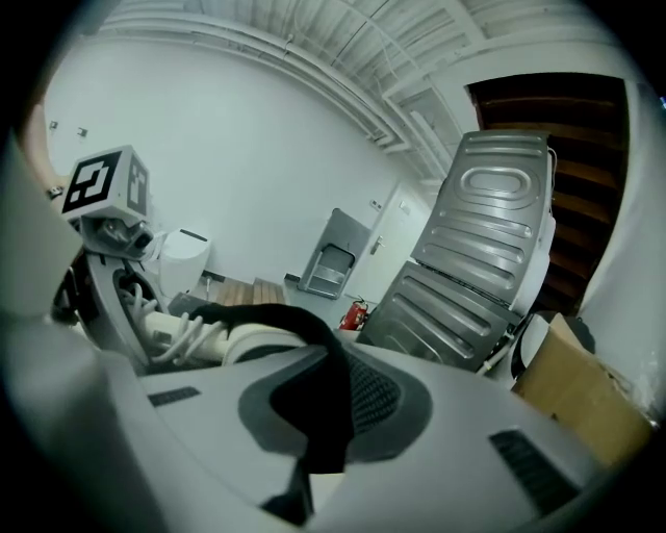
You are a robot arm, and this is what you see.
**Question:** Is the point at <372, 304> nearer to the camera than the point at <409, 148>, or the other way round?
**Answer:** The point at <409, 148> sits closer.

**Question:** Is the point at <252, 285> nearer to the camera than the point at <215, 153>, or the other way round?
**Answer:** The point at <215, 153> sits closer.

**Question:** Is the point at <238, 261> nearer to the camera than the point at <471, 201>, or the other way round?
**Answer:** The point at <471, 201> sits closer.

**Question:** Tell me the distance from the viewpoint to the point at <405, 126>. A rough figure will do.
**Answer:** About 1.4 m.

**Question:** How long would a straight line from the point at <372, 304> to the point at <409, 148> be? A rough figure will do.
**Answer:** Close to 2.6 m.

